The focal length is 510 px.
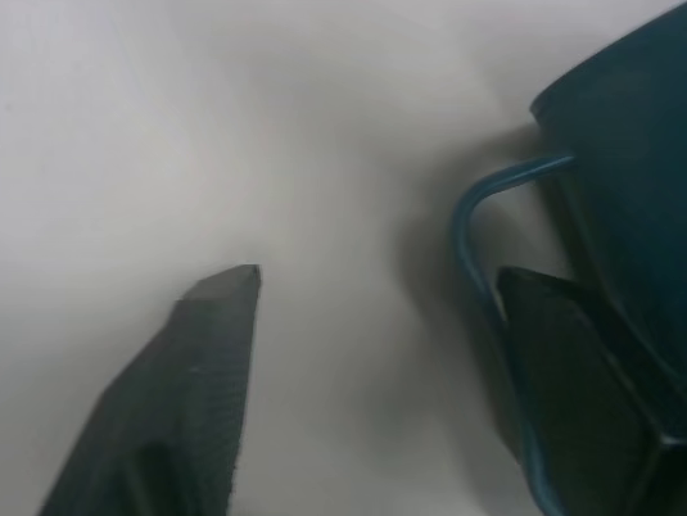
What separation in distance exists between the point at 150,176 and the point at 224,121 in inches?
0.74

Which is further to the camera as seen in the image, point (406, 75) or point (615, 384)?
point (406, 75)

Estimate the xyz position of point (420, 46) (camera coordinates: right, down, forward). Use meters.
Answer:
(0.018, -0.049, 0.115)

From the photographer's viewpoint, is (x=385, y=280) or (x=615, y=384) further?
(x=385, y=280)

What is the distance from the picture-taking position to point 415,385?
0.104 m

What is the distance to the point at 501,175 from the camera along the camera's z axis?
0.329ft

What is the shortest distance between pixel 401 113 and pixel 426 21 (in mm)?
25

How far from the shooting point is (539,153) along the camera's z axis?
0.116 metres

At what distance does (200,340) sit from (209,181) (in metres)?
0.041

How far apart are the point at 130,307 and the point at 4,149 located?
1.54 inches

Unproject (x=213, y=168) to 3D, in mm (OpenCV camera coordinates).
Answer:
(-26, -18, 102)

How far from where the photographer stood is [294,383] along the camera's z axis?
3.90 inches

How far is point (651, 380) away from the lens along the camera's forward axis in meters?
0.067

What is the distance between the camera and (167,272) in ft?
0.319

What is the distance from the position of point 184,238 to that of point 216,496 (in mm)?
48

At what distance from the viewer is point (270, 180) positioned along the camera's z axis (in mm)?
104

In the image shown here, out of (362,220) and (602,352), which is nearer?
(602,352)

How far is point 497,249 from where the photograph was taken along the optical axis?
0.111 meters

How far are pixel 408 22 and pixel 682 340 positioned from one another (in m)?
0.087

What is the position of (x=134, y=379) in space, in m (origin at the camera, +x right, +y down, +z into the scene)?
(-0.028, 0.016, 0.067)

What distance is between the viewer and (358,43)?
0.369ft
